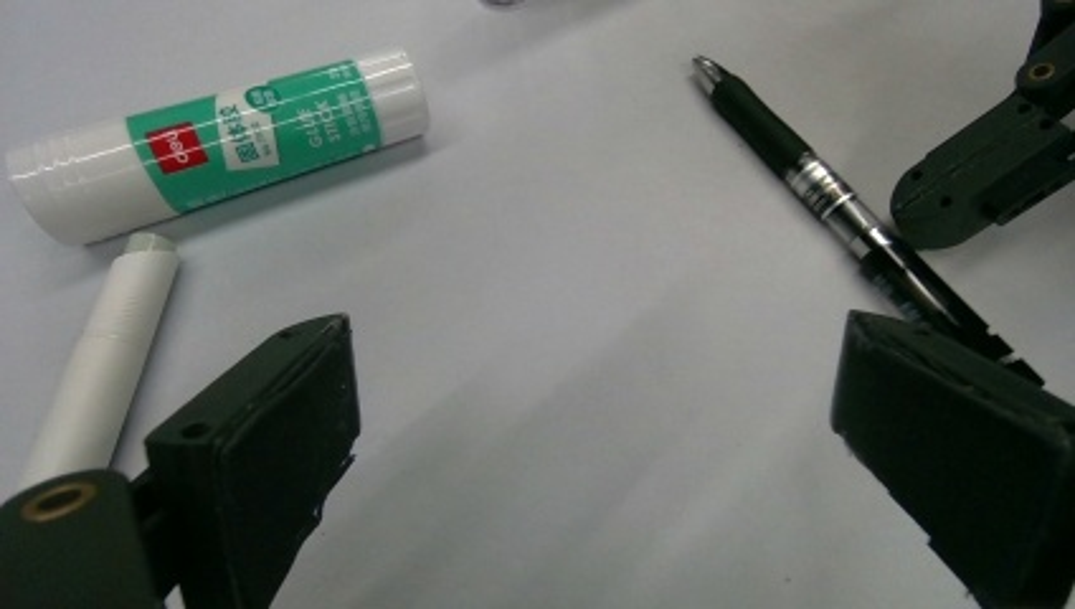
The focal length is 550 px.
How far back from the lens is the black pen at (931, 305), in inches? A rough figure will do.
6
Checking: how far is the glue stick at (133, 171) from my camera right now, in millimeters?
131
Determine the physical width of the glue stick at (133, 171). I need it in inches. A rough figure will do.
1
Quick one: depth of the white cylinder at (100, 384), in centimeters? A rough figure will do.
12
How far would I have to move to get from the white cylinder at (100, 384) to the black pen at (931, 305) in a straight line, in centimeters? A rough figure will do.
21
